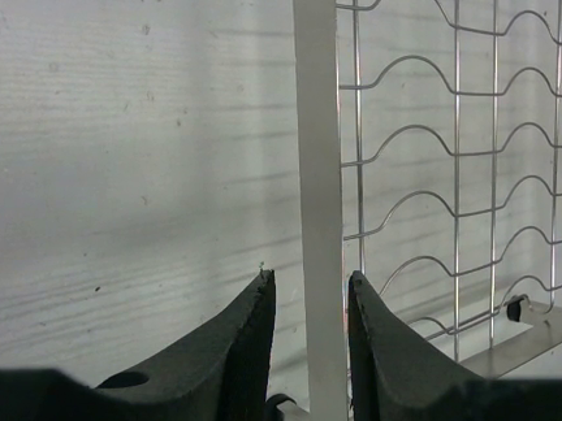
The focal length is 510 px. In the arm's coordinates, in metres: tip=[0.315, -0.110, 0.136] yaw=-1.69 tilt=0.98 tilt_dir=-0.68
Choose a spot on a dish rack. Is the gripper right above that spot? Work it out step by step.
Dish rack: at (470, 140)
Going straight down, the gripper lands at: (153, 260)
Gap right in the picture ≈ 0.247 m
Gap up in the picture ≈ 0.074 m
Picture right, in the arm's axes = (cos(yaw), sin(yaw)) = (cos(-1.69), sin(-1.69)) = (-0.119, -0.993)
Picture up, in the arm's axes = (-sin(yaw), cos(yaw)) = (0.993, -0.119)
Move = gap right × picture right + gap up × picture up = 0.247 × (-0.119, -0.993) + 0.074 × (0.993, -0.119) = (0.044, -0.254) m
Goal = tip + move = (0.315, -0.110) + (0.044, -0.254) = (0.359, -0.364) m
Length of the move = √(0.044² + (-0.254)²) = 0.258 m
Lined up (within 0.02 m)? 0.258 ≥ 0.02, so no
